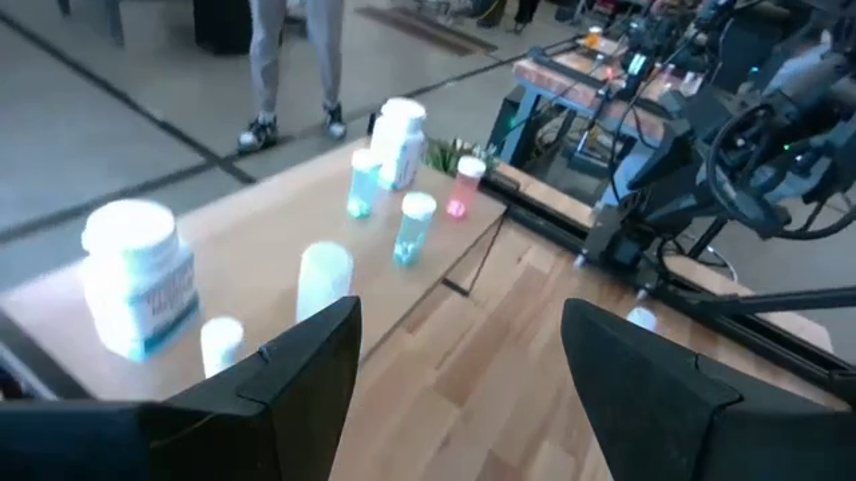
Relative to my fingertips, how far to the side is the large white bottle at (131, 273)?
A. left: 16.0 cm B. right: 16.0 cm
A. left: 16.0 cm
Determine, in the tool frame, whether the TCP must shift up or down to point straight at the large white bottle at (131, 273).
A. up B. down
B. down
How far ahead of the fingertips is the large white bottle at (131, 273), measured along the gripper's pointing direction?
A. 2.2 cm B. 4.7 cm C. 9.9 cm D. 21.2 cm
C. 9.9 cm
